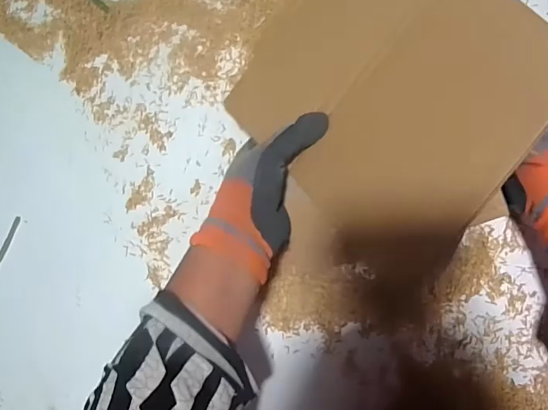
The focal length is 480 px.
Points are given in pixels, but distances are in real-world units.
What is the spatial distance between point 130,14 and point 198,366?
1.521 ft

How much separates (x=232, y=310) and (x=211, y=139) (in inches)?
8.92

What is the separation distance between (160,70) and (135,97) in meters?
0.04

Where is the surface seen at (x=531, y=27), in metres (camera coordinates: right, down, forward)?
(0.193, -0.136, 0.305)

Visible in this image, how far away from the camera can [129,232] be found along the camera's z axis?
512 mm

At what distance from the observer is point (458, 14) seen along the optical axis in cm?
33.0

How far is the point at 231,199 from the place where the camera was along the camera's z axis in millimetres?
365

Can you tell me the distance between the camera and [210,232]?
35.7cm

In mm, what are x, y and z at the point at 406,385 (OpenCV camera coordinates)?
(123, 179, 429)

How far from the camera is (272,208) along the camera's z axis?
37.2 centimetres

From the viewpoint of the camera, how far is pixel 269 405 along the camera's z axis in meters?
0.45

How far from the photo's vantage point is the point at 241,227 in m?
0.36

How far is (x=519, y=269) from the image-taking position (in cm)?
42.8

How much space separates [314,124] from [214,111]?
0.569 ft

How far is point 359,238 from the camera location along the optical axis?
36.6 cm

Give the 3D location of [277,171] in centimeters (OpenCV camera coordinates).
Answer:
(0.2, -2.6, 36.9)
